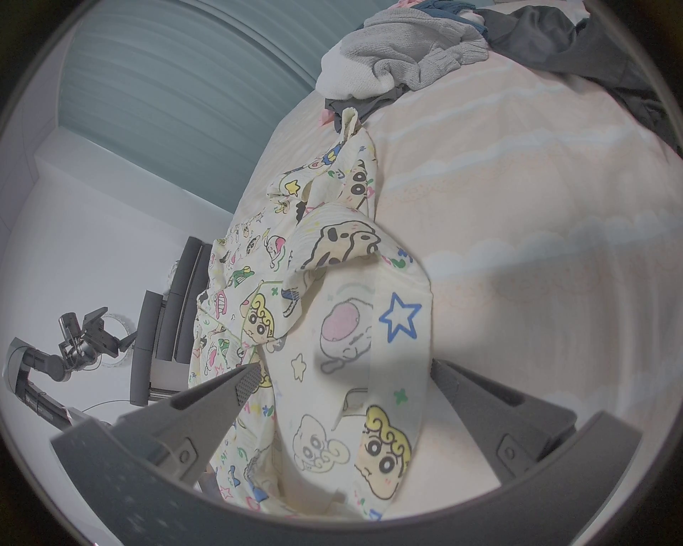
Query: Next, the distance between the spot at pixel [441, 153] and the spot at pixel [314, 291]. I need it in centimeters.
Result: ~14.3 centimeters
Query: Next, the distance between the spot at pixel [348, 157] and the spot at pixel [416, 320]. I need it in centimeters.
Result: ~15.9 centimeters
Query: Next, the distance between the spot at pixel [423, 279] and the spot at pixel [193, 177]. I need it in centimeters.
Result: ~221.9 centimeters
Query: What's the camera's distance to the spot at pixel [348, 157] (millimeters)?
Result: ~162 millimeters
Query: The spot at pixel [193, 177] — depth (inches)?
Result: ~54.7 inches
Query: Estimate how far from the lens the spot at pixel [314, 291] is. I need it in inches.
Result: ~5.1 inches
